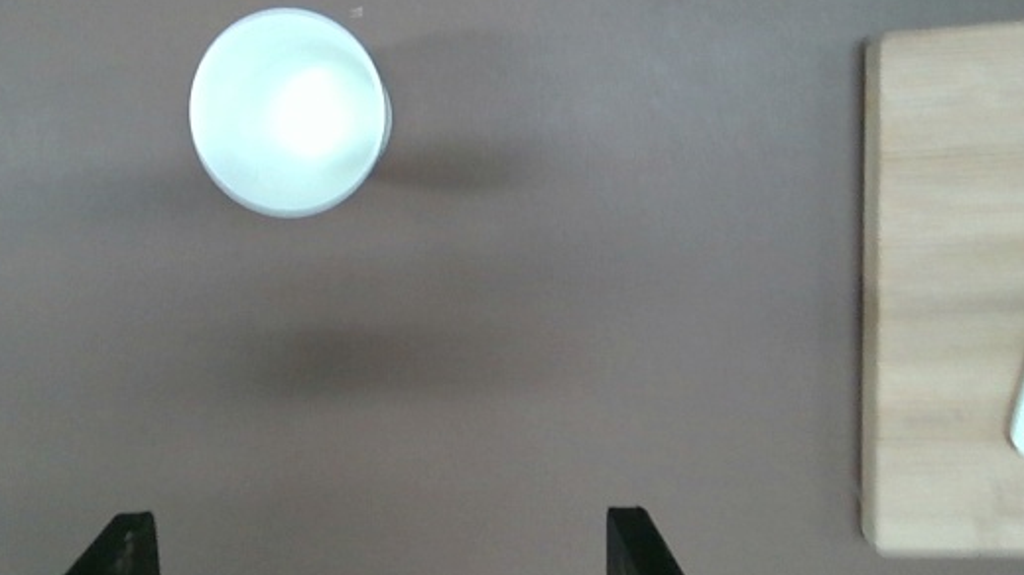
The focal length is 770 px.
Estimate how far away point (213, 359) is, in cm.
38.8
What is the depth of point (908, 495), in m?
0.349
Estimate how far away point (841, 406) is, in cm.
35.5
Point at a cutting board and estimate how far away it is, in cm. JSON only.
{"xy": [960, 99], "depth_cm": 32.2}
